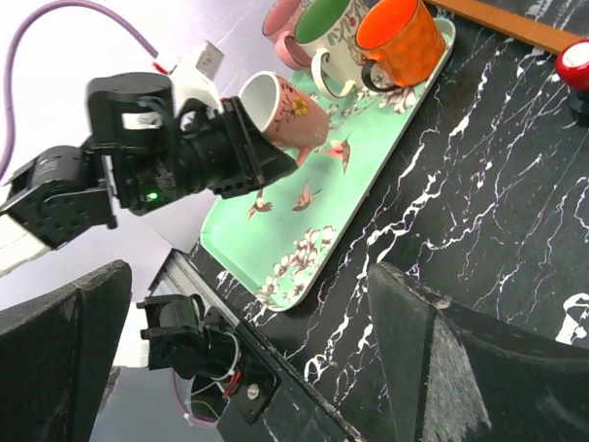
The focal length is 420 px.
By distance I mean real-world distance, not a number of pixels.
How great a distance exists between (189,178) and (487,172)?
304 mm

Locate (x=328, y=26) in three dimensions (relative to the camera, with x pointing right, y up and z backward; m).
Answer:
(0.047, 0.275, -0.597)

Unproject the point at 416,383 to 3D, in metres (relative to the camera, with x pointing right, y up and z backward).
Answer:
(0.030, -0.039, -0.104)

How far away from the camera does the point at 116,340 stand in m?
0.133

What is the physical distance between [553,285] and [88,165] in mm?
410

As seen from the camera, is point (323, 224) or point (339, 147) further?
point (339, 147)

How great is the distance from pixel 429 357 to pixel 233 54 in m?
0.758

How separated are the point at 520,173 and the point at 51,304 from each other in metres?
0.434

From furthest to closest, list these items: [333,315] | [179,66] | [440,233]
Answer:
1. [333,315]
2. [440,233]
3. [179,66]

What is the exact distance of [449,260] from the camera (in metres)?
0.434

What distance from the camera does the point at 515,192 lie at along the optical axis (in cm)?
41.8

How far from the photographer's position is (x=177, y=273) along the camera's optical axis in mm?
786

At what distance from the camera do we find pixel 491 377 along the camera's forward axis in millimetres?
70

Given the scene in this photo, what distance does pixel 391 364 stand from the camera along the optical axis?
12.4 centimetres

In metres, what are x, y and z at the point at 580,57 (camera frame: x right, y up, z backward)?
(0.230, 0.131, -0.349)

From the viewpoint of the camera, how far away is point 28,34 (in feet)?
1.907

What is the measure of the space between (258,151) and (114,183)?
160 millimetres

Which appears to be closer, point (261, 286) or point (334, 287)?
point (334, 287)

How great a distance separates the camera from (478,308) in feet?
1.296

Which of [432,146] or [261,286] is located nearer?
[432,146]

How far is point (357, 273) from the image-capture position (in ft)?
1.652

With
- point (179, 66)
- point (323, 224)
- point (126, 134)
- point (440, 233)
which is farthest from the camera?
point (323, 224)

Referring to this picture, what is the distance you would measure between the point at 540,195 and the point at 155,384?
61.5cm
